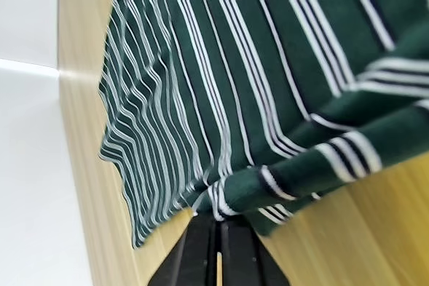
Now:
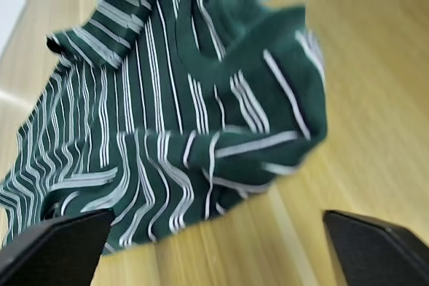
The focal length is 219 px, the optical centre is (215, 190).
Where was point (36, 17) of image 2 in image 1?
out of view
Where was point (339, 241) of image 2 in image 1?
on the gripper
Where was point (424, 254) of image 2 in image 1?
on the gripper
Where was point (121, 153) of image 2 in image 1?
[235, 28]
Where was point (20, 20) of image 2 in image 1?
out of view
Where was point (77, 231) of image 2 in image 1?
on the gripper
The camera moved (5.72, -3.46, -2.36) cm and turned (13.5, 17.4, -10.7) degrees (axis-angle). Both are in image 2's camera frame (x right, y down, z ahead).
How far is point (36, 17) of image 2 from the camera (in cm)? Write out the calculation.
Match in image 1: out of view, so can't triangulate
Depth by eye ≈ 47.9 cm
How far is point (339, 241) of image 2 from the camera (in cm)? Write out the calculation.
Match in image 1: it moves with the camera, so can't triangulate
Depth by eye ≈ 8.0 cm
